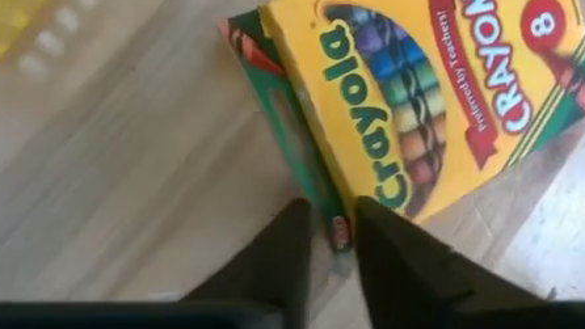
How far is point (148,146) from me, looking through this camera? 4 in
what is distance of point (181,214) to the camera 4 in
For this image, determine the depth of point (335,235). 4 in
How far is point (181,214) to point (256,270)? 2 in
